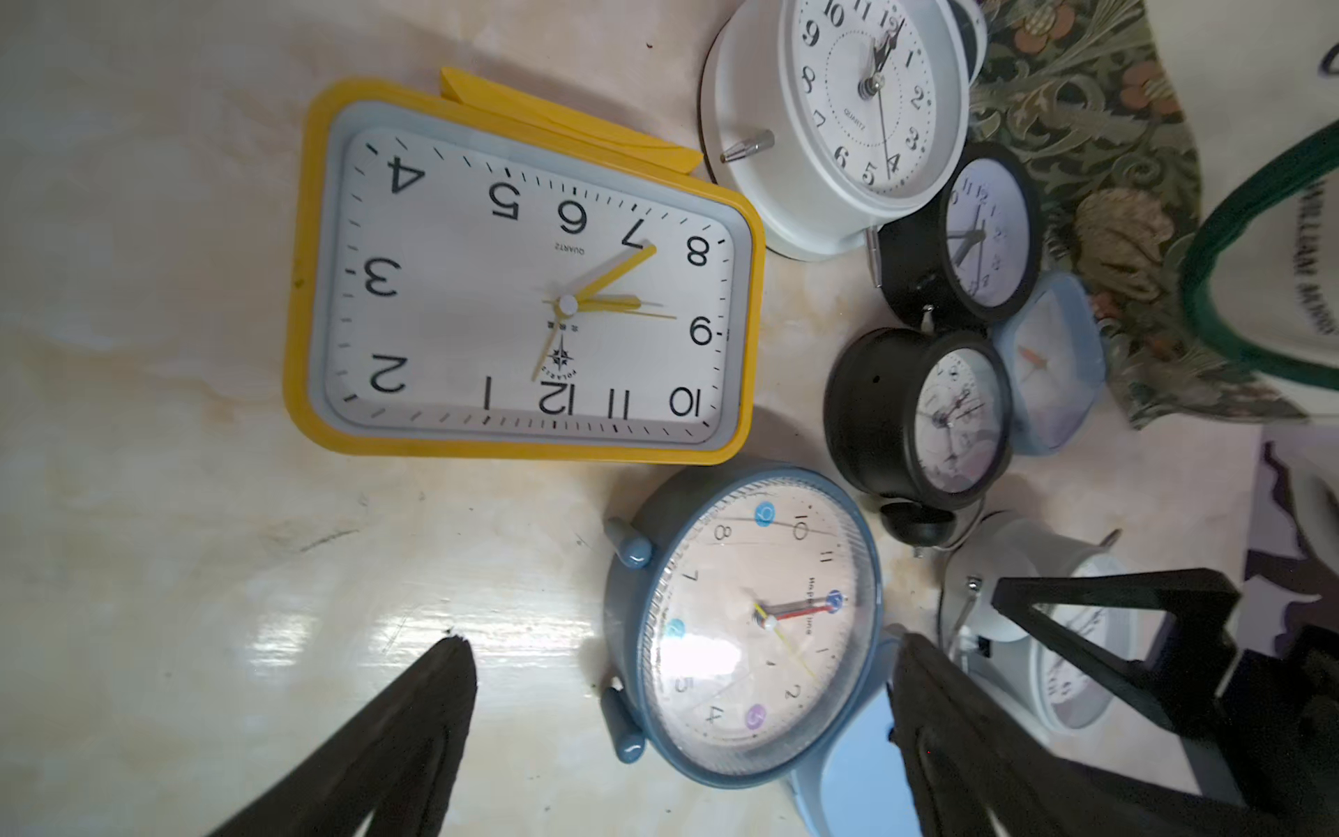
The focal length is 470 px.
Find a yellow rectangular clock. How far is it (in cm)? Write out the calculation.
Pixel: (522, 290)
Opposite edges: (294, 253), (762, 291)
Size in the image = √((762 - 294)² + (291 - 253)²) = 470 px
Real size ≈ 14.8 cm
Depth = focal length × real size / size in the image = 470 × 14.8 / 470 = 14.8 cm
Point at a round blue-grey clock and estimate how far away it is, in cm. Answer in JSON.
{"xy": [747, 631], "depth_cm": 19.5}
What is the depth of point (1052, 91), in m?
0.249
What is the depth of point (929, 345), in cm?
21.6
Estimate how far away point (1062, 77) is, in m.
0.242
